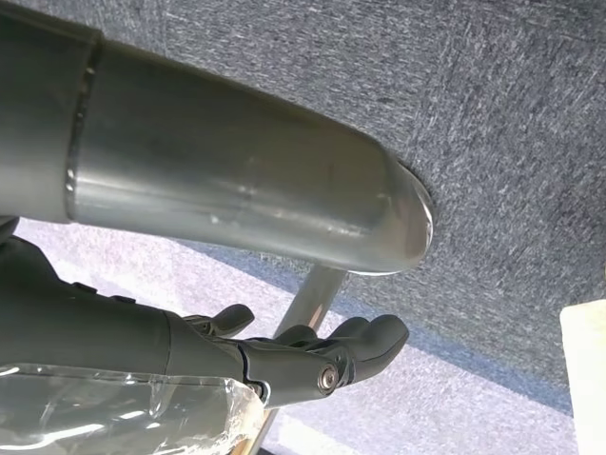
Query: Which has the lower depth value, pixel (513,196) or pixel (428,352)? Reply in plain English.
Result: Looking at pixel (513,196) and pixel (428,352), what sits nearer the lens is pixel (513,196).
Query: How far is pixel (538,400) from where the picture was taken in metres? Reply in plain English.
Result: Relative to the camera, pixel (538,400) sits at a depth of 0.991 meters.
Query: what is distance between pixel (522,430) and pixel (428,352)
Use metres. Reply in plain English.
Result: Measured point to point, pixel (522,430) and pixel (428,352) are 0.353 meters apart.
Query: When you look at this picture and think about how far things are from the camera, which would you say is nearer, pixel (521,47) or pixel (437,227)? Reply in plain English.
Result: Looking at pixel (521,47) and pixel (437,227), what sits nearer the lens is pixel (521,47).
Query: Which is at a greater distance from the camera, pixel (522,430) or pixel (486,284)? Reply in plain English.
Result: Comparing pixel (486,284) and pixel (522,430), the more distant object is pixel (522,430).
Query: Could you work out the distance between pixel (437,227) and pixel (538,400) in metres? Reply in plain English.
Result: The Euclidean distance from pixel (437,227) to pixel (538,400) measures 0.561 meters.
